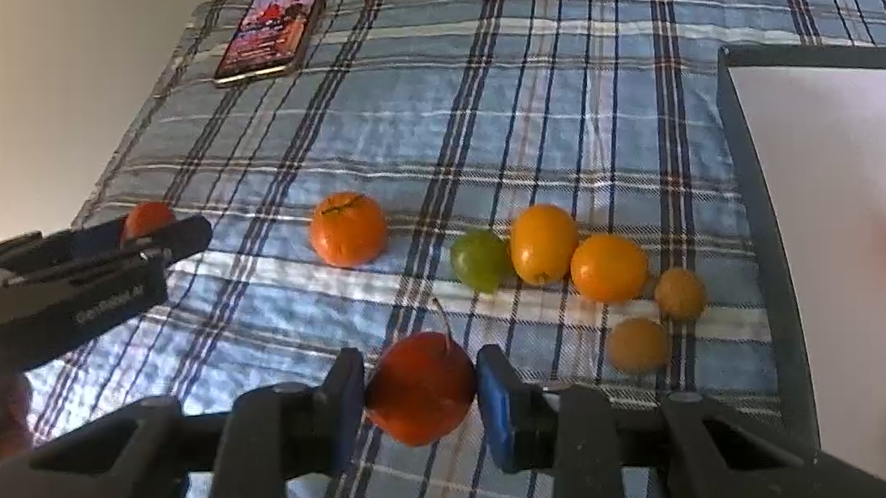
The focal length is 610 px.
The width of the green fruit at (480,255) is 2.8cm.
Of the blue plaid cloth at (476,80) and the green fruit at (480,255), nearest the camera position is the green fruit.
